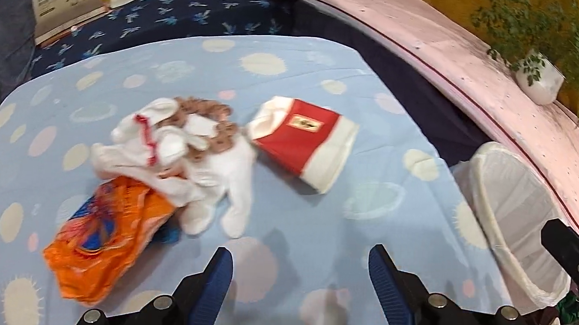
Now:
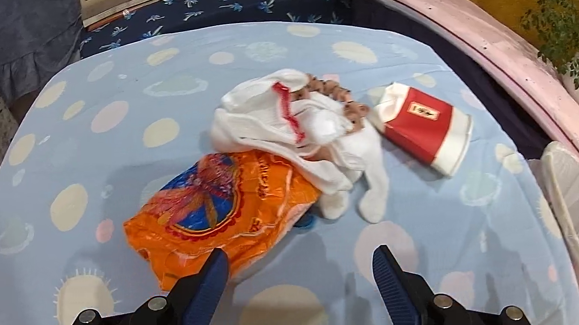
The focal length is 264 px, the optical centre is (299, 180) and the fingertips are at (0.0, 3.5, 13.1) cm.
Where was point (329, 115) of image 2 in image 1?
[173, 138]
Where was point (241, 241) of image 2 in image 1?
[112, 253]
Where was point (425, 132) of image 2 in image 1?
[297, 146]
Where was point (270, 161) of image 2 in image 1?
[133, 184]
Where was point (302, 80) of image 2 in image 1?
[171, 107]
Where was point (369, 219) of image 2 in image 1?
[229, 234]
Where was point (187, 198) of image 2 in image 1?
[88, 224]
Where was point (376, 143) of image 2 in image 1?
[247, 160]
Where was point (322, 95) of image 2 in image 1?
[199, 116]
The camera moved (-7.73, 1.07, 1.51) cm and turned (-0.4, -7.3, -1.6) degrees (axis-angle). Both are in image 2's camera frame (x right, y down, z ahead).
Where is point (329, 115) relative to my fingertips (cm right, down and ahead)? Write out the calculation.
Same point in image 1: (173, 138)
Lens distortion: too large to triangulate
Estimated depth ≈ 15.0 cm
Right of the camera = (x − centre x) × depth / focal length = (329 − 299) × 15.0 / 264 = 1.7 cm
Down from the camera = (y − centre y) × depth / focal length = (115 − 180) × 15.0 / 264 = -3.7 cm
Offset = (right, down, depth) − fingertips = (1.7, -3.7, 15.0) − (0.0, 3.5, 13.1) = (1.7, -7.2, 1.9) cm
Between the fingers? no
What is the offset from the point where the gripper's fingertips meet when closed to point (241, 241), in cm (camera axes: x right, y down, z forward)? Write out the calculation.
Same point in image 1: (112, 253)
Lens distortion: too large to triangulate
Estimated depth ≈ 13.1 cm
Right of the camera = (x − centre x) × depth / focal length = (241 − 299) × 13.1 / 264 = -2.9 cm
Down from the camera = (y − centre y) × depth / focal length = (241 − 180) × 13.1 / 264 = 3.0 cm
Offset = (right, down, depth) − fingertips = (-2.9, 3.0, 13.1) − (0.0, 3.5, 13.1) = (-2.9, -0.5, 0.0) cm
Between the fingers? maybe
